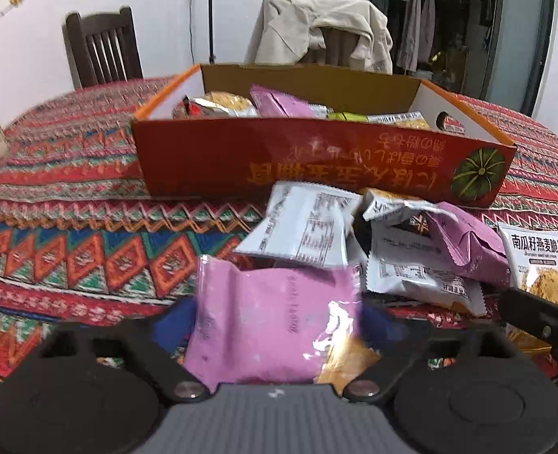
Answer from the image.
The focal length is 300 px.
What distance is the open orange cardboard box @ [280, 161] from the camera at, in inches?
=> 8.4 in or so.
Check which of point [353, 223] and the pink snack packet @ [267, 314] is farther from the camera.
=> I'd go with point [353, 223].
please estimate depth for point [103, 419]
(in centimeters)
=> Its depth is about 4.1 cm.
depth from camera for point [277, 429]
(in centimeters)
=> 4.7 cm.
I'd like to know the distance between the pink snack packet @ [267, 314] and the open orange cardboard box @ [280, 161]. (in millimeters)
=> About 121 mm.
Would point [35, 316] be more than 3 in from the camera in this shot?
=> yes
